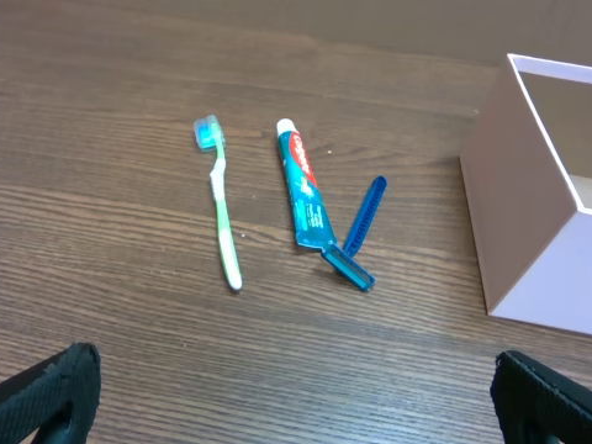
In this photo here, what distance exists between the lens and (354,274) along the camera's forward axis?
269mm

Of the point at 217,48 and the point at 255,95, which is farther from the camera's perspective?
the point at 217,48

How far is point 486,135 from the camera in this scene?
330 millimetres

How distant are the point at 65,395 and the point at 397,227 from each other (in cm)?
26.7

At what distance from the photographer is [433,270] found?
0.942ft

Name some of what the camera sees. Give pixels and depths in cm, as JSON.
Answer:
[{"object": "toothbrush", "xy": [221, 204], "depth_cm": 31.1}]

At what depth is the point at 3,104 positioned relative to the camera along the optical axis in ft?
1.25

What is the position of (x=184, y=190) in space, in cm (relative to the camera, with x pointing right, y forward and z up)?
(-8.9, 32.2, 2.5)

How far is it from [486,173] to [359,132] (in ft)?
0.44

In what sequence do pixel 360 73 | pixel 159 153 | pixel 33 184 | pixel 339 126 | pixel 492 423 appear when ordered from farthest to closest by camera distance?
pixel 360 73 → pixel 339 126 → pixel 159 153 → pixel 33 184 → pixel 492 423

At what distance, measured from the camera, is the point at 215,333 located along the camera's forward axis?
239 millimetres

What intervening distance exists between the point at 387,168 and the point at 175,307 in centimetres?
22.2

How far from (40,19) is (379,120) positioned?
1.495 ft

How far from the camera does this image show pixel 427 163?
1.238ft

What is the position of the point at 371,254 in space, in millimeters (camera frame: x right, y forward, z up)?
(56, 293, -24)

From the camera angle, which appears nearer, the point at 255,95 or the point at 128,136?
the point at 128,136

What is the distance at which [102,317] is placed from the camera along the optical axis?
239 mm

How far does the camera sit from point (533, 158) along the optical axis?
0.24 meters
